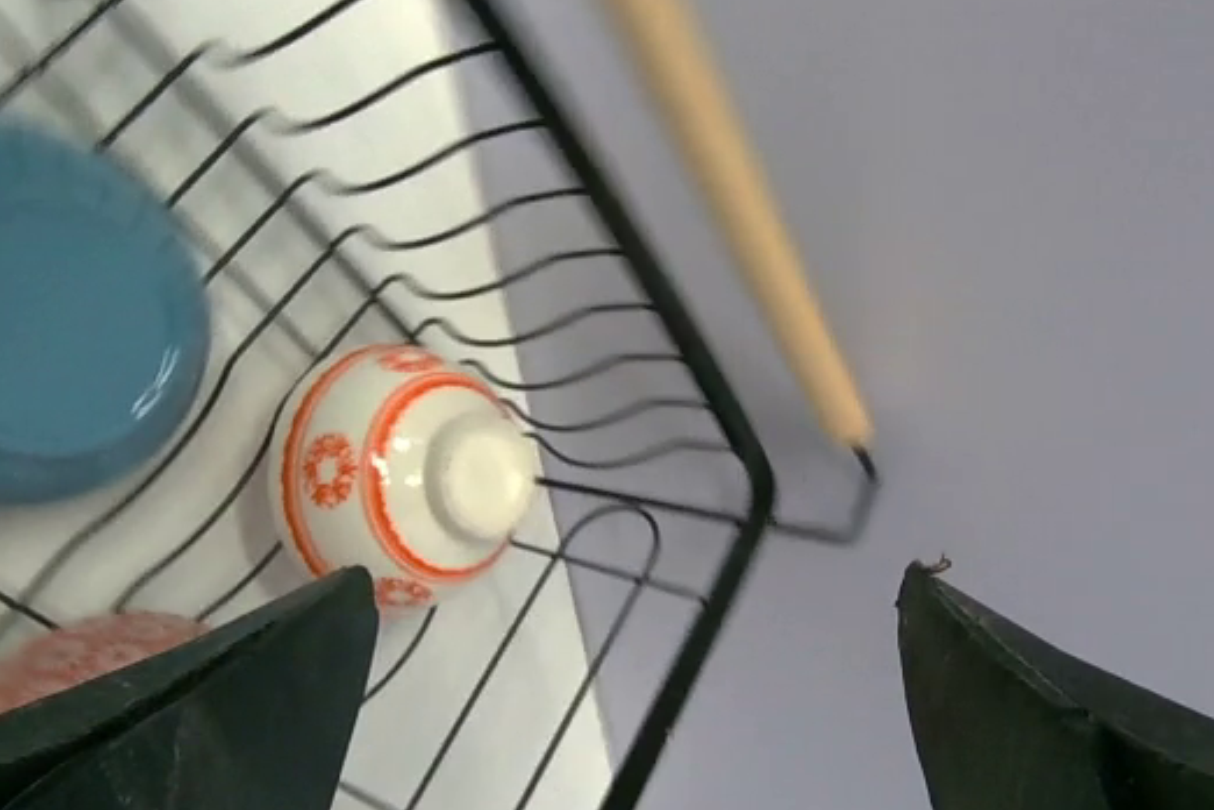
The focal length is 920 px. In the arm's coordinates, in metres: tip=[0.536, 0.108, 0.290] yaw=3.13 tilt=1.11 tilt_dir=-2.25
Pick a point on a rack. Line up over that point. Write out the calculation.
Rack: at (75, 36)
Where the gripper would land: (62, 487)
Error right in the image ≈ 0.009 m
Error up in the image ≈ 0.151 m
Image right, in the arm's axes = (cos(yaw), sin(yaw)) = (cos(3.13), sin(3.13)) = (-1.000, 0.012)
Image up, in the arm's axes = (-sin(yaw), cos(yaw)) = (-0.012, -1.000)
Move = error right × image right + error up × image up = 0.009 × (-1.000, 0.012) + 0.151 × (-0.012, -1.000) = (-0.011, -0.151) m
Goal = tip + move = (0.536, 0.108) + (-0.011, -0.151) = (0.525, -0.043) m
Distance to move = √((-0.011)² + (-0.151)²) = 0.151 m
Lined up before moving (within 0.02 m)? 0.151 ≥ 0.02, so no
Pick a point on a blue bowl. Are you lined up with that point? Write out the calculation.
Blue bowl: at (54, 308)
Where the gripper would land: (62, 487)
Error right in the image ≈ -0.020 m
Error up in the image ≈ 0.056 m
Image right, in the arm's axes = (cos(yaw), sin(yaw)) = (cos(3.13), sin(3.13)) = (-1.000, 0.012)
Image up, in the arm's axes = (-sin(yaw), cos(yaw)) = (-0.012, -1.000)
Move = error right × image right + error up × image up = -0.020 × (-1.000, 0.012) + 0.056 × (-0.012, -1.000) = (0.019, -0.056) m
Goal = tip + move = (0.536, 0.108) + (0.019, -0.056) = (0.555, 0.052) m
Distance to move = √(0.019² + (-0.056)²) = 0.059 m
Lined up (within 0.02 m)? 0.059 ≥ 0.02, so no
